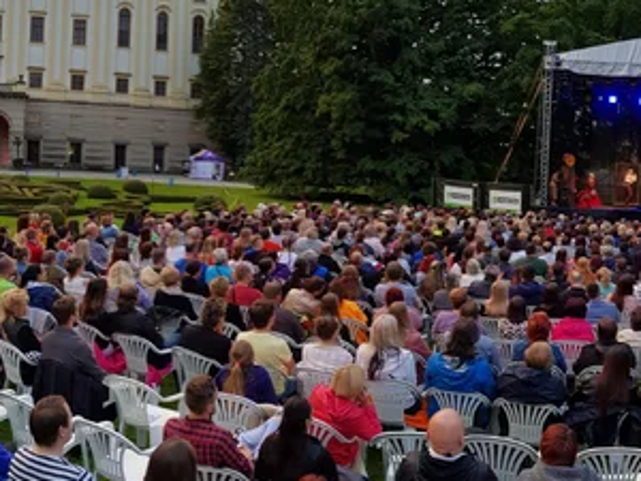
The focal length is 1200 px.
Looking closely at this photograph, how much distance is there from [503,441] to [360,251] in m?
8.08

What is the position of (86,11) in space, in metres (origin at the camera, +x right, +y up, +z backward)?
(-11.95, 11.78, -63.88)

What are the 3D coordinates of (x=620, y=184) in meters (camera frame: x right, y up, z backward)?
(7.76, 1.45, -30.40)

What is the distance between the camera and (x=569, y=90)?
29.8 metres

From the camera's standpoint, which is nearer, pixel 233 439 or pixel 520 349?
pixel 233 439

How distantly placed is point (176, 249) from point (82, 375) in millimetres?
6778

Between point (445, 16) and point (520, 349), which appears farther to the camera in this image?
point (445, 16)

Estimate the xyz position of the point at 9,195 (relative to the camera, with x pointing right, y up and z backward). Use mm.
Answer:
(-8579, 1236, -34598)

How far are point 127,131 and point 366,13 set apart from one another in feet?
98.8

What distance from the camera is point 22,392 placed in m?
8.68

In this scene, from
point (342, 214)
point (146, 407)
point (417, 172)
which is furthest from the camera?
point (417, 172)

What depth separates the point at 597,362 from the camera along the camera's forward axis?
8.20 metres

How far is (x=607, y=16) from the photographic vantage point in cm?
3917

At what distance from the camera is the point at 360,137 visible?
37224mm

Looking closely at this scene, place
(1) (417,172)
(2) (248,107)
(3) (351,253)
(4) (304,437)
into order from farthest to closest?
(2) (248,107), (1) (417,172), (3) (351,253), (4) (304,437)

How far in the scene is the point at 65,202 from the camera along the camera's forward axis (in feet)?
112

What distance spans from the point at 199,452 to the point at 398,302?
3.60 meters

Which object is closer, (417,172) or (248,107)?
(417,172)

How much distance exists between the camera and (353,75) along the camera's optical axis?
37667 mm

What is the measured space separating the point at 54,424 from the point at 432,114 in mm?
32905

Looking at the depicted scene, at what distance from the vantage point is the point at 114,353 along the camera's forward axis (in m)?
9.08

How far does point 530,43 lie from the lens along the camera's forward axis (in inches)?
1483

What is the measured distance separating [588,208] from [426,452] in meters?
24.8
